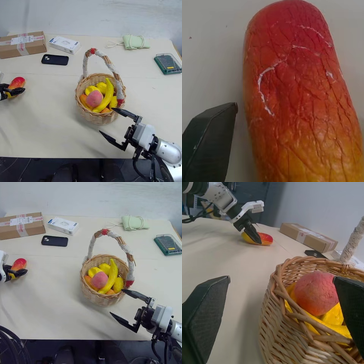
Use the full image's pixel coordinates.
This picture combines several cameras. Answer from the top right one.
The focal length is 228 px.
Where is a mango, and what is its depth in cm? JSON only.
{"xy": [303, 120], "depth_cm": 7.2}
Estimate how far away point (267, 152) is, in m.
0.073
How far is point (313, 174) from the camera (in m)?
0.066
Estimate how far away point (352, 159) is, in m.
0.071
